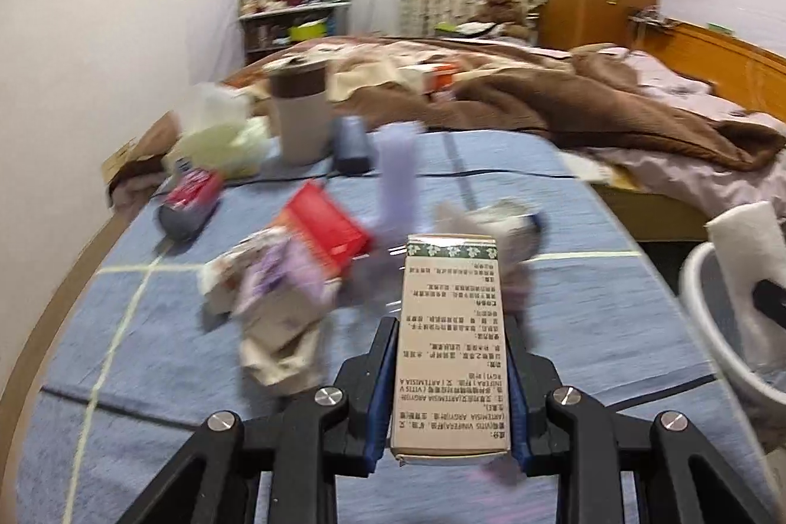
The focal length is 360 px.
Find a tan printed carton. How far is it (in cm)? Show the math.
Pixel: (450, 347)
Endpoints: (396, 348), (506, 344)
Apparent span = sqrt((506 - 396)^2 + (348 - 344)^2) = 110 px
Actual span: about 3.1 cm
Depth = focal length * actual span / apparent span = 360 * 3.1 / 110 = 10.1 cm
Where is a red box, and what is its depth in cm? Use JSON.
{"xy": [327, 229], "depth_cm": 28.0}
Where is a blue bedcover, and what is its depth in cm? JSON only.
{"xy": [155, 358], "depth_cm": 19.5}
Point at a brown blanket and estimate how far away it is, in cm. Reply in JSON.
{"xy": [570, 104], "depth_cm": 73.3}
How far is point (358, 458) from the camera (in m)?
0.06
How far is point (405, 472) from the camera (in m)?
0.17
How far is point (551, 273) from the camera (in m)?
0.30
